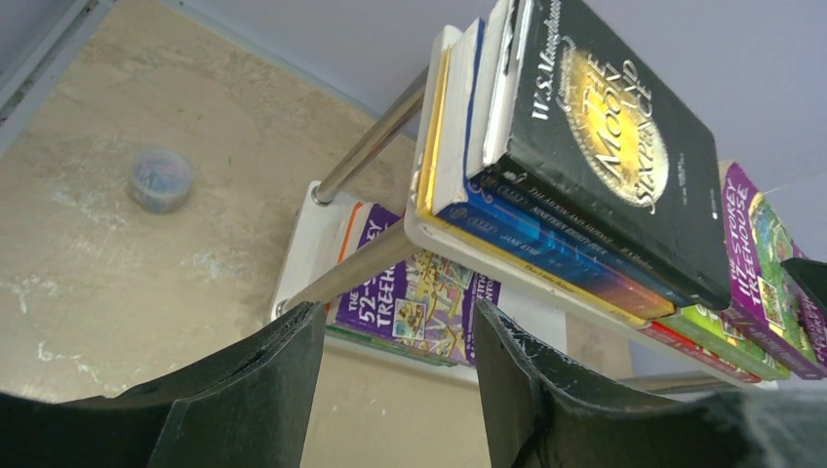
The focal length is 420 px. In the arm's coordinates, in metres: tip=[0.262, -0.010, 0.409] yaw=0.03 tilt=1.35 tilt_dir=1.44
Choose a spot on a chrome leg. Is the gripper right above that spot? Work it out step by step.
Chrome leg: at (406, 106)
Where the gripper would land: (198, 401)
Gap right in the image ≈ 0.079 m
Gap up in the image ≈ 0.237 m
Image right, in the arm's axes = (cos(yaw), sin(yaw)) = (cos(0.03), sin(0.03)) = (1.000, 0.030)
Image up, in the arm's axes = (-sin(yaw), cos(yaw)) = (-0.030, 1.000)
Move = gap right * image right + gap up * image up = 0.079 * (1.000, 0.030) + 0.237 * (-0.030, 1.000) = (0.072, 0.239) m
New position = tip + move = (0.262, -0.010) + (0.072, 0.239) = (0.334, 0.229) m
Length of the move = sqrt(0.072^2 + 0.239^2) = 0.250 m
Lined up (within 0.02 m)? 0.250 >= 0.02, so no
